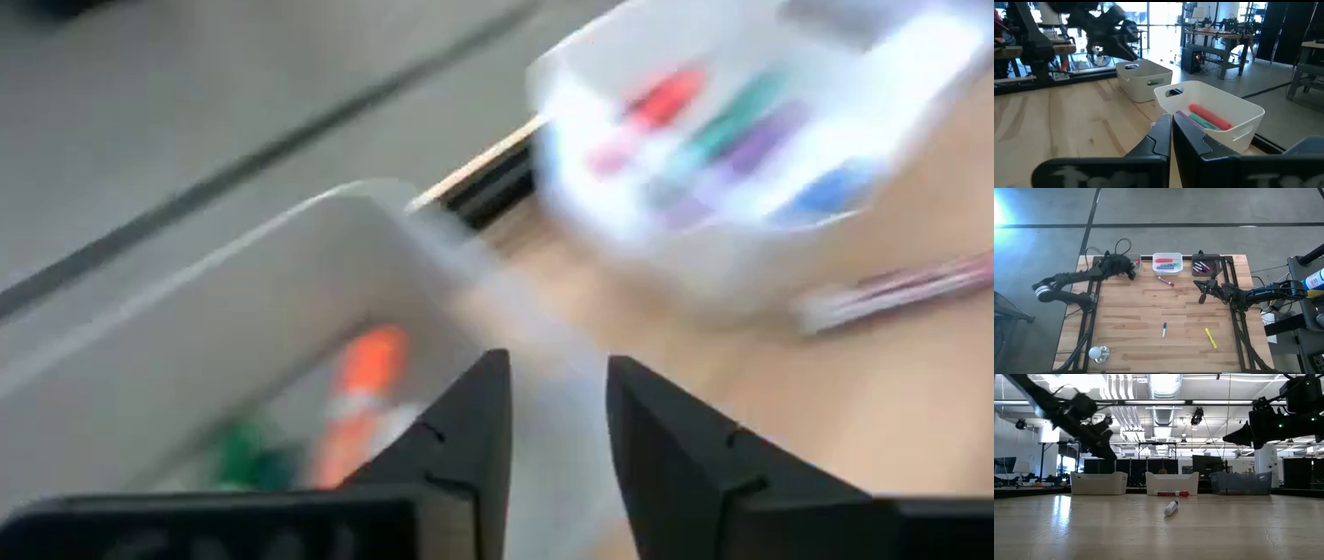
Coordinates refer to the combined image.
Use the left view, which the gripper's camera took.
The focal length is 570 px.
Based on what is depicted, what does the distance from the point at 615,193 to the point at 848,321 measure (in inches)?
4.90

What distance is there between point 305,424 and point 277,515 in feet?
0.670

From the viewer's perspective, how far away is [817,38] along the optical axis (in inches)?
12.26

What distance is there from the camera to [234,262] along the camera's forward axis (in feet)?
0.593

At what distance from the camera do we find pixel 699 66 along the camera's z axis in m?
0.335

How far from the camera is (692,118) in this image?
321mm

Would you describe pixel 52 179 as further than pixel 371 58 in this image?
No

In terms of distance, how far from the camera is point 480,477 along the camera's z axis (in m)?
0.064

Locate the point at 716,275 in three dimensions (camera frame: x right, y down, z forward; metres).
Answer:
(0.088, -0.002, 0.223)

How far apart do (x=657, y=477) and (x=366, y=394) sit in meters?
0.169

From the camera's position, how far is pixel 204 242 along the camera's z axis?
4.037ft

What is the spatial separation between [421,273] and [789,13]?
0.264 metres

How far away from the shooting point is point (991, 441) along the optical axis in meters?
0.219

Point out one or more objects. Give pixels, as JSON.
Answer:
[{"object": "clear bin", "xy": [214, 362]}]

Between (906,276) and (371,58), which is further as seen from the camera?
(371,58)

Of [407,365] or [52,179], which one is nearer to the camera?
[407,365]

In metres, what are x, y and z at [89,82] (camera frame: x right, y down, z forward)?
(-0.893, -0.431, 1.251)

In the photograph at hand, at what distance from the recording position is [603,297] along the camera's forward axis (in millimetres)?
262
